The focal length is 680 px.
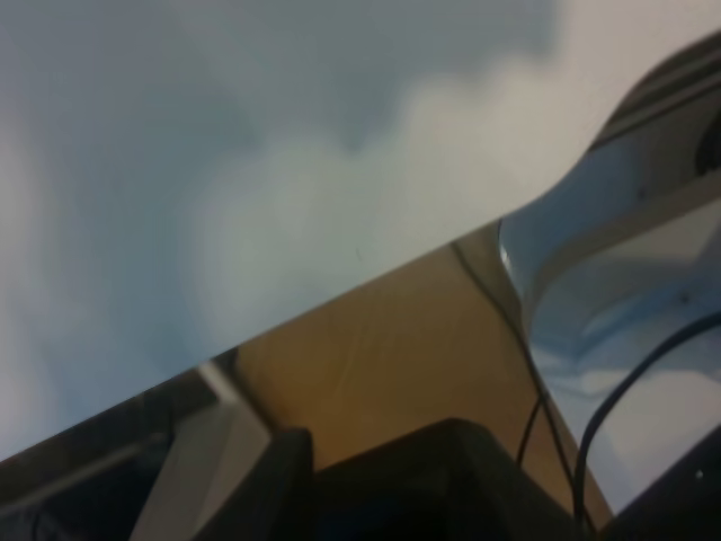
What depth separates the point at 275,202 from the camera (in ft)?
0.785

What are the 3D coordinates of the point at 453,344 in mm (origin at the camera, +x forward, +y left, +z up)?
(829, -114, -93)

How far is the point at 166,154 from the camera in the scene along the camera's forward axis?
23.6 centimetres

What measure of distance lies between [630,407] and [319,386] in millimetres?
492

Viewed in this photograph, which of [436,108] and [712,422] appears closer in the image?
[436,108]

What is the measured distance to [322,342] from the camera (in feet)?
2.746

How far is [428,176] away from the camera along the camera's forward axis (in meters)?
0.230

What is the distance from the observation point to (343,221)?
0.240m

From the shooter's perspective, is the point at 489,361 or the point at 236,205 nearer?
the point at 236,205

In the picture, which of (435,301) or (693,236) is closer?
(693,236)

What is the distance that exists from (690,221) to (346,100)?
0.270m

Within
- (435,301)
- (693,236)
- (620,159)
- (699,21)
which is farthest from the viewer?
(435,301)

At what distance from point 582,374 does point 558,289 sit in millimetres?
56

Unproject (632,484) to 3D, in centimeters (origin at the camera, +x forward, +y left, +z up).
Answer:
(44.3, -17.5, -13.9)

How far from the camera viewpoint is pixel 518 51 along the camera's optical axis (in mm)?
211

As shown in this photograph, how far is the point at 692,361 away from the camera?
0.406m

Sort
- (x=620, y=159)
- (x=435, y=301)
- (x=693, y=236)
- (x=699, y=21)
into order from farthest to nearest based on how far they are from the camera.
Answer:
1. (x=435, y=301)
2. (x=620, y=159)
3. (x=693, y=236)
4. (x=699, y=21)

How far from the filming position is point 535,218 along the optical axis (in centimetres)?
59.3

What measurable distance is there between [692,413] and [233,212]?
32.3 cm

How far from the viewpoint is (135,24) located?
0.218 metres

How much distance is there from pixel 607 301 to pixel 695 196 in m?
0.083

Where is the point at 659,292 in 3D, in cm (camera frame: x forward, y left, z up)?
(40.7, -17.7, -1.5)
